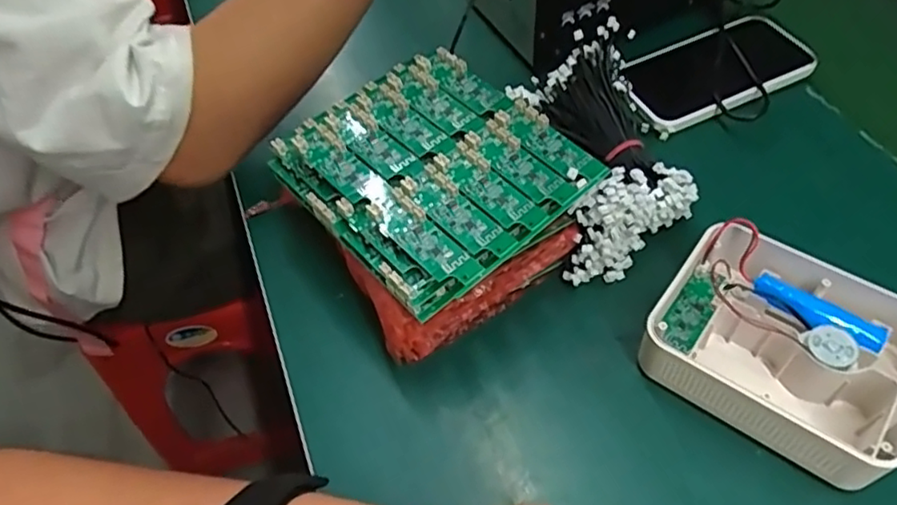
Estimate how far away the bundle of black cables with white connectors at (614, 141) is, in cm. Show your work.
Edges: (521, 86), (619, 281)
Real span ~ 14.5 cm
Apparent span = sqrt((619 - 521)**2 + (281 - 86)**2) = 218 px
Focal length ~ 620 px
Depth = focal length * real span / apparent span = 620 * 14.5 / 218 = 41.2 cm
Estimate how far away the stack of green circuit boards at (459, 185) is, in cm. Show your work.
Edges: (363, 87), (526, 250)
Real span ~ 13.5 cm
Apparent span = sqrt((526 - 363)**2 + (250 - 87)**2) = 231 px
Depth = focal length * real span / apparent span = 620 * 13.5 / 231 = 36.2 cm
